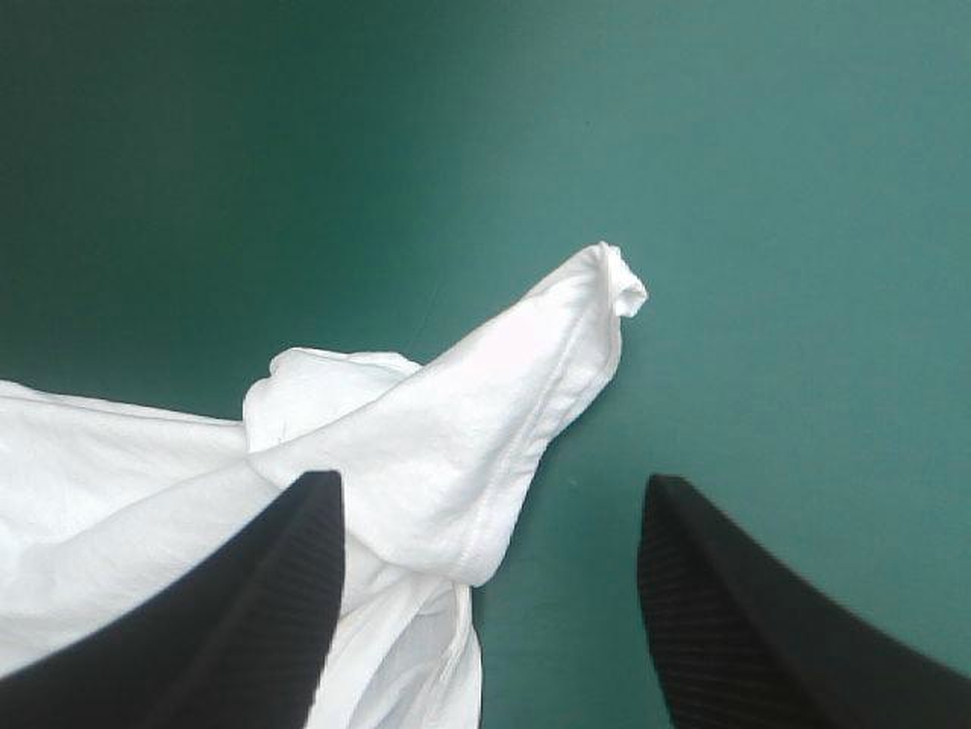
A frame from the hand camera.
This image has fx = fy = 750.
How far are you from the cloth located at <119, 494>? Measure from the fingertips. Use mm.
335
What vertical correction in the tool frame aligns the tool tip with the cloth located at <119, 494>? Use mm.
down 146
